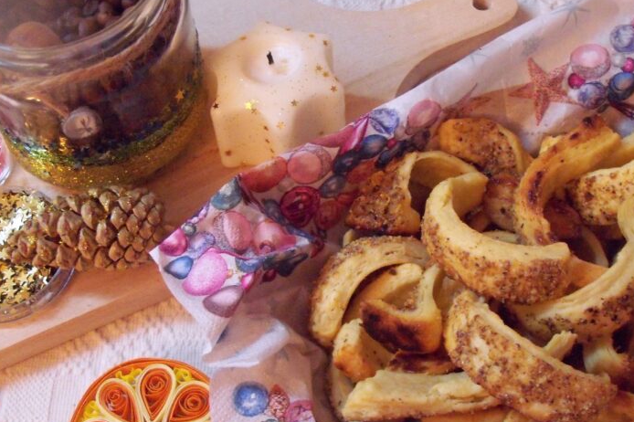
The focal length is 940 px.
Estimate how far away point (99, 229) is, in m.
0.372
